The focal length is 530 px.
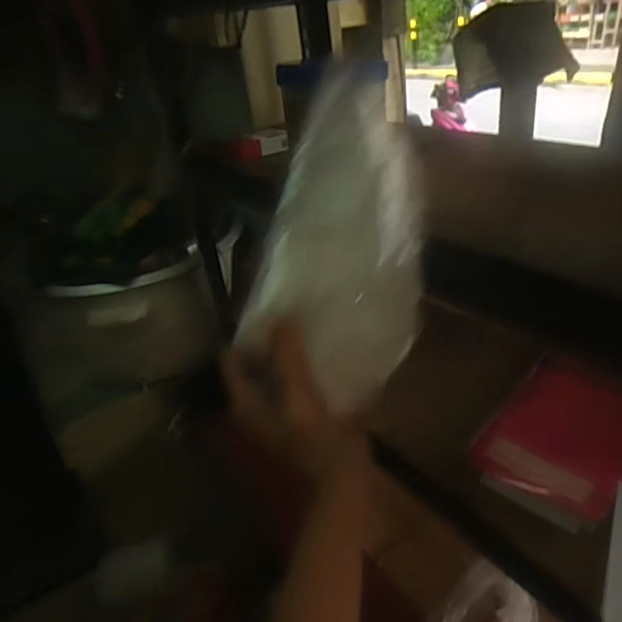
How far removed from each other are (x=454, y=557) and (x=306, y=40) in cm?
83.7

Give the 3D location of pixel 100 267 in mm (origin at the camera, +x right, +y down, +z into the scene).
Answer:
(-336, -73, 872)

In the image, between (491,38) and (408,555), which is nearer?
(408,555)

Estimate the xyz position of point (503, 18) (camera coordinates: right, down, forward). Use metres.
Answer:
(0.475, -0.723, 1.256)

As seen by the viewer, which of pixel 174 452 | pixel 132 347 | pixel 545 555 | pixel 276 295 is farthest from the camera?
pixel 174 452

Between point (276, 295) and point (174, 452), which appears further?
point (174, 452)

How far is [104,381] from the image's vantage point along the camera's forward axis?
954mm

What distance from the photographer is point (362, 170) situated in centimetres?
34.2

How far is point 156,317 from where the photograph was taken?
0.961m

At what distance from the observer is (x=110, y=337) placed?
91.4 centimetres

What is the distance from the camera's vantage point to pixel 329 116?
12.97 inches

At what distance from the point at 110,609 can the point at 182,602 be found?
13.7 cm

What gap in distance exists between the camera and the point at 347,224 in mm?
334

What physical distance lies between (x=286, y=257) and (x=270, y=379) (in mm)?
76

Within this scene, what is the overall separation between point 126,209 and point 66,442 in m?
0.426

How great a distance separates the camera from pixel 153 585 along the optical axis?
1067mm

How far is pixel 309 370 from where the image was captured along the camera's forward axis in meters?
0.330

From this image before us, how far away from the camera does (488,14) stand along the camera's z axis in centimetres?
125.1

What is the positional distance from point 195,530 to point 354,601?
789 mm

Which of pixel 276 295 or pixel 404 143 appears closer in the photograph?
pixel 276 295

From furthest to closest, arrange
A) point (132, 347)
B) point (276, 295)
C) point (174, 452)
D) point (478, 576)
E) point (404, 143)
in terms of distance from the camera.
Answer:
point (174, 452), point (132, 347), point (478, 576), point (404, 143), point (276, 295)

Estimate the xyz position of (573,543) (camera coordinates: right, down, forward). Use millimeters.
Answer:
(245, 215, 494)

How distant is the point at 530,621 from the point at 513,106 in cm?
121.6
